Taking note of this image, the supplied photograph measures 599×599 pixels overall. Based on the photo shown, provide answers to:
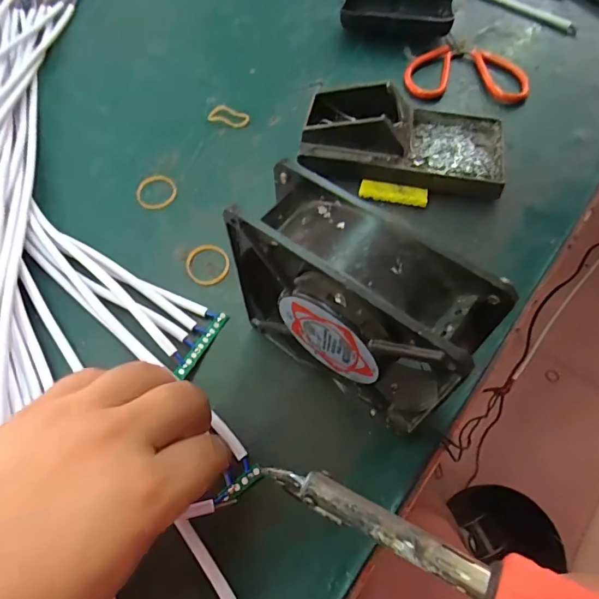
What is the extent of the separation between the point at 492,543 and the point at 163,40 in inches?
38.72

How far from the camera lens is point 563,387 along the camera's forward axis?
118.6 centimetres

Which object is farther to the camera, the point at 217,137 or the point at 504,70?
the point at 504,70

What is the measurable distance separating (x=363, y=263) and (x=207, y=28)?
1.353 feet

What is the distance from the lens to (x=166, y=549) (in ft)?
0.726

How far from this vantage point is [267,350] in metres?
0.282

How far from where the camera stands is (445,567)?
16.6 cm

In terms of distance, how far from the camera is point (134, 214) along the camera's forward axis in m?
0.333

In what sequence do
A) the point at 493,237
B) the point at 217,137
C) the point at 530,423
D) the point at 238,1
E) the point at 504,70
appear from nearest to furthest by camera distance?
1. the point at 493,237
2. the point at 217,137
3. the point at 504,70
4. the point at 238,1
5. the point at 530,423

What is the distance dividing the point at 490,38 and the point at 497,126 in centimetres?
15.0

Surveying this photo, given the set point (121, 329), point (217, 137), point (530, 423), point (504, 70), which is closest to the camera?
point (121, 329)

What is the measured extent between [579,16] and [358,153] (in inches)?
13.71

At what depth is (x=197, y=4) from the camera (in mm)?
475

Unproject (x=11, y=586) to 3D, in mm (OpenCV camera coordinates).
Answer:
(-89, 88, 133)

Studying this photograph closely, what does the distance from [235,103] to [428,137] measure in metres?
0.177

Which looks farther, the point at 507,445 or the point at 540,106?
the point at 507,445

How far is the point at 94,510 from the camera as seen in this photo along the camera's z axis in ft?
0.472

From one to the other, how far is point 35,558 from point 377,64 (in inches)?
18.01

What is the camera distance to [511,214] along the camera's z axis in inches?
13.38

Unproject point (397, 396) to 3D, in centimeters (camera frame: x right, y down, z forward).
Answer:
(5.5, 5.5, 24.3)

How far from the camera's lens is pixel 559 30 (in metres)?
0.456

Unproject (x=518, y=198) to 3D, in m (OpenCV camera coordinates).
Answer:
(0.175, -0.081, 0.345)

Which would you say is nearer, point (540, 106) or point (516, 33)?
point (540, 106)
